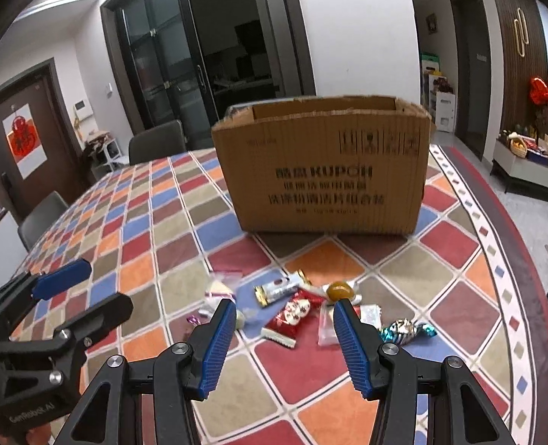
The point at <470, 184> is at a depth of 0.315 m.
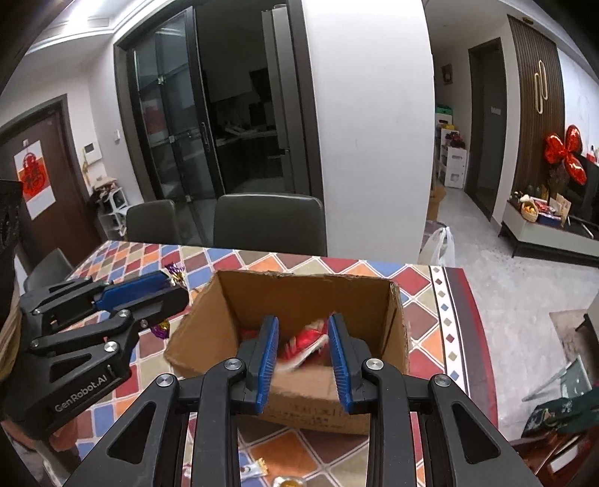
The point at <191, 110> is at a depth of 1.179 m.
